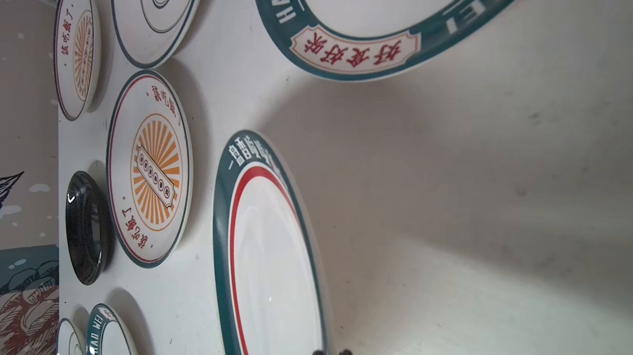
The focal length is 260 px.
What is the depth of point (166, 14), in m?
0.247
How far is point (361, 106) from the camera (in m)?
0.148
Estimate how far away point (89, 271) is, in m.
0.369
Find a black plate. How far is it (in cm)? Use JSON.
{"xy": [86, 212], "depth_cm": 36.4}
